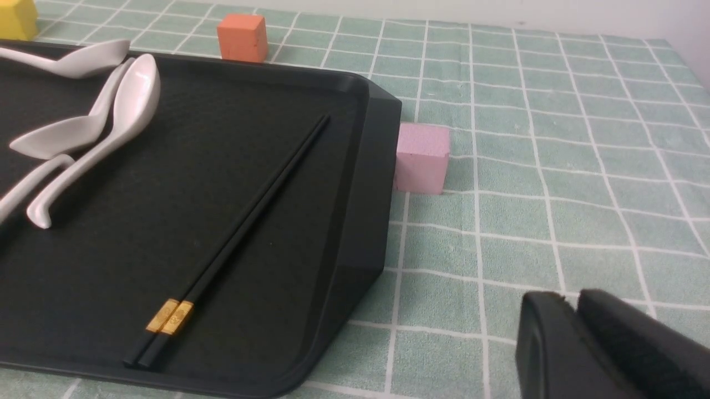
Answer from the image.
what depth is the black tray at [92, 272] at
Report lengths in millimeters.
283 mm
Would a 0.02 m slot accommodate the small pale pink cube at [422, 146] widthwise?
no
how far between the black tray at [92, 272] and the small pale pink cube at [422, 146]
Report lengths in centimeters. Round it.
21 cm
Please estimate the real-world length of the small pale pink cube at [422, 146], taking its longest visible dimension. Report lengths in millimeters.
47 mm
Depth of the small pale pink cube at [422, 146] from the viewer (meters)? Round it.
0.33 m
